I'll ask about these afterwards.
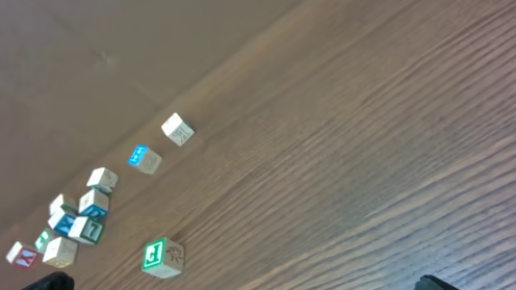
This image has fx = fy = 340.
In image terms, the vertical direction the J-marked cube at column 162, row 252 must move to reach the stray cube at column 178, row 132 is up.
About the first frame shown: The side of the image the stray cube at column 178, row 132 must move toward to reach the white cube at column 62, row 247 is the left.
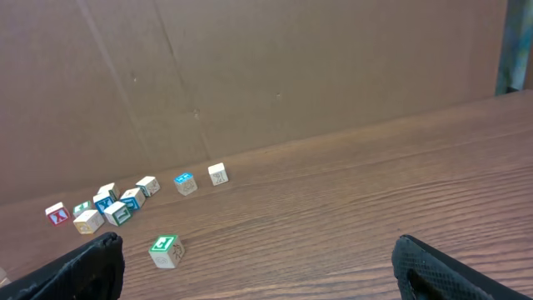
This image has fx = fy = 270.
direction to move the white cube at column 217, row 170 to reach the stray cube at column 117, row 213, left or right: left
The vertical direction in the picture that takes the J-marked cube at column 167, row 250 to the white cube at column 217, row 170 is up.
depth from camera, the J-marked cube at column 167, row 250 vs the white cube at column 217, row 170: closer
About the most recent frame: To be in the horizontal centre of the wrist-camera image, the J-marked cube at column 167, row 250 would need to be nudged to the right.
